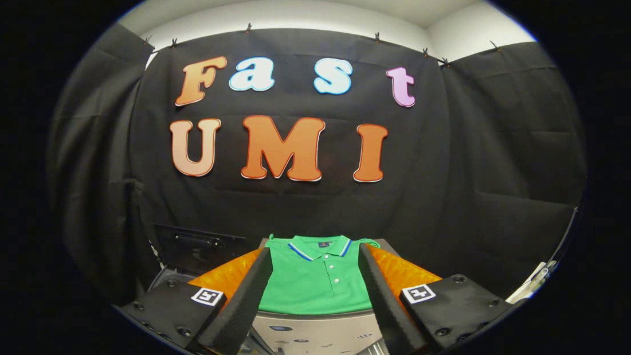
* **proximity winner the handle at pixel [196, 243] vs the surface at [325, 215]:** The handle at pixel [196, 243].
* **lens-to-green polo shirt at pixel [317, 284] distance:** 34 cm.
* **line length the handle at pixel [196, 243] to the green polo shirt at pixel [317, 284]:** 45 cm.
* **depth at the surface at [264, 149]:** 81 cm.
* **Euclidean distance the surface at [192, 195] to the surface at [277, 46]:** 102 cm.
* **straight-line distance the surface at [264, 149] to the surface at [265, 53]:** 61 cm.
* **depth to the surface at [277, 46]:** 74 cm.
